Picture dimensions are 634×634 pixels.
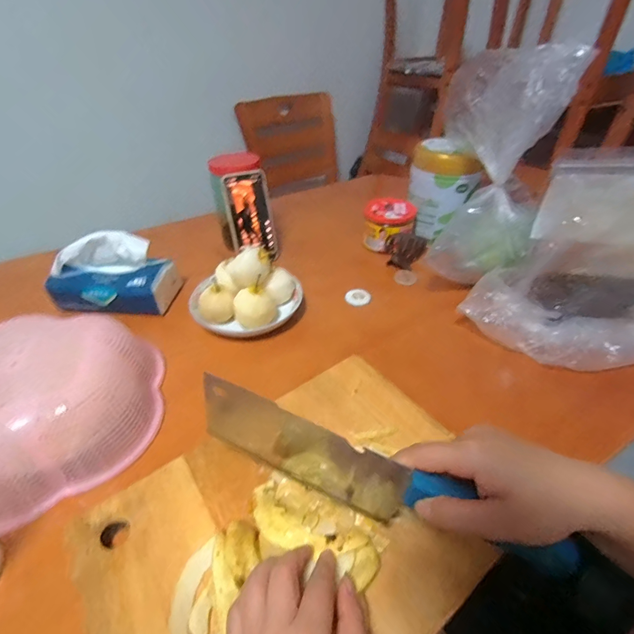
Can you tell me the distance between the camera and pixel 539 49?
0.47 metres

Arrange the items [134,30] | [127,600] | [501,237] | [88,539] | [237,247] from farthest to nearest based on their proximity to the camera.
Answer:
[134,30] > [237,247] > [501,237] > [88,539] > [127,600]

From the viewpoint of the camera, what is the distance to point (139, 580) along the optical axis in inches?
11.71

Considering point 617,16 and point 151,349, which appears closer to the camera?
point 151,349

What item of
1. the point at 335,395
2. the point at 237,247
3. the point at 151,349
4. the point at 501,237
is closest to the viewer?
the point at 335,395

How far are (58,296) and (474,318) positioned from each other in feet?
2.06

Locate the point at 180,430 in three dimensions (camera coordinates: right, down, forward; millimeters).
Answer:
(-163, 135, 440)

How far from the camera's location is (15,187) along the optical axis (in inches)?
46.92

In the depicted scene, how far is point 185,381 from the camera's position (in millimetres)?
485

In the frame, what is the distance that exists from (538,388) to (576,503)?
0.27 meters

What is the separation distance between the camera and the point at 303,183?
1.57 meters

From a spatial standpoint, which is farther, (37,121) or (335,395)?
(37,121)

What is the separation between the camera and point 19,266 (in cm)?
72.4

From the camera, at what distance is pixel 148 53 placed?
1.24 meters

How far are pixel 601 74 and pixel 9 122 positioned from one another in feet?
5.93

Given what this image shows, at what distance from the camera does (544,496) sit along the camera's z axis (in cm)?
22.5

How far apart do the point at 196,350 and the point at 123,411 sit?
0.13 m

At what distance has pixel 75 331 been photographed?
422 mm

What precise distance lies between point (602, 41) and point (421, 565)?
1.46 meters

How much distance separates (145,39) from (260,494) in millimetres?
1470

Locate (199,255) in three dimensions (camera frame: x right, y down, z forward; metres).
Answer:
(-0.278, -0.146, 0.872)

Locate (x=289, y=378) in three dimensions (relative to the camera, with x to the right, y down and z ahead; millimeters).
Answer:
(-37, 83, 501)

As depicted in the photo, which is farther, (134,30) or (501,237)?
(134,30)
